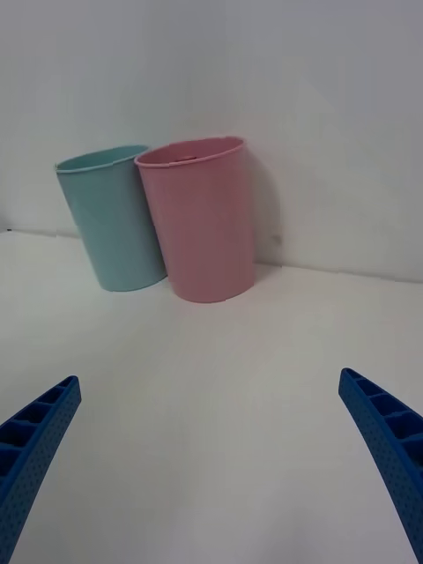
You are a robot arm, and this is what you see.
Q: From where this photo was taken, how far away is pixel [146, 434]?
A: Around 14.2 in
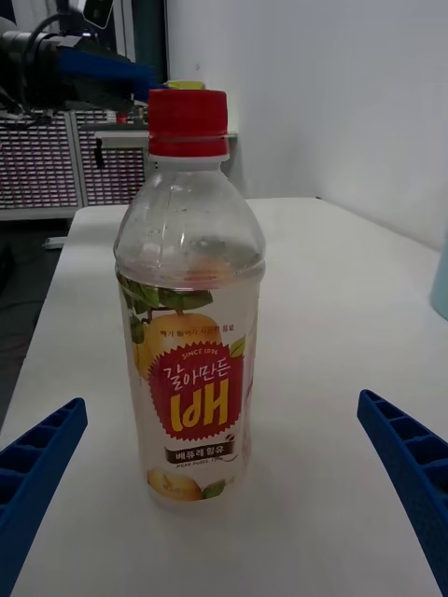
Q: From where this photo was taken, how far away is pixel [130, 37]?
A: Around 116.4 in
